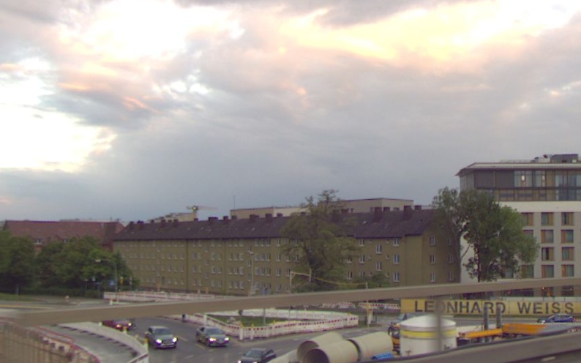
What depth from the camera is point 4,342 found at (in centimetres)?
7550

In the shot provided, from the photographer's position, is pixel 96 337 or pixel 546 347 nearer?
pixel 546 347

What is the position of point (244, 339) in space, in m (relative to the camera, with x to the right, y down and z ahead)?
(-4.39, 14.65, 69.51)

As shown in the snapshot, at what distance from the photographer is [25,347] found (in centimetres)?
7033

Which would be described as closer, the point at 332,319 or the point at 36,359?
the point at 36,359

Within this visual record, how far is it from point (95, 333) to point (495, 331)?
128ft

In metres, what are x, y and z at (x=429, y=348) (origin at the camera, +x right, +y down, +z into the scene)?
(5.71, 6.60, 29.33)

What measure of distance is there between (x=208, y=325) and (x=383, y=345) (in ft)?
58.5

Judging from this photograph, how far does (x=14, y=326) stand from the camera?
73.9 meters

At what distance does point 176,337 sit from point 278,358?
61.2 feet

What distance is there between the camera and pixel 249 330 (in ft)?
229

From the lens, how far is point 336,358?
51379 millimetres

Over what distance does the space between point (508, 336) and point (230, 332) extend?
27777mm

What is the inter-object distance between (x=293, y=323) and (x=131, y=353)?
719 inches

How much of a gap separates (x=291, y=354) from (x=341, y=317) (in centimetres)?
2169

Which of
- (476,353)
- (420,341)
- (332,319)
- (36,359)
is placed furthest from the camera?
(332,319)

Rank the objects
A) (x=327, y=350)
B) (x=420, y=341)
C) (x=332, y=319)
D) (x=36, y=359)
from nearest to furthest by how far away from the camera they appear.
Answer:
(x=420, y=341), (x=327, y=350), (x=36, y=359), (x=332, y=319)

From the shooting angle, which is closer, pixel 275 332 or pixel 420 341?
pixel 420 341

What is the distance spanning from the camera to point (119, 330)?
73558 millimetres

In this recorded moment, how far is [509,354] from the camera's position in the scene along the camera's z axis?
60.4m

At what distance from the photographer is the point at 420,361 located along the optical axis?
29.4m

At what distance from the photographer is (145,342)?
2298 inches

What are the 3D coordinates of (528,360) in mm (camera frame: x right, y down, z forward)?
(19298, 13899, 57188)
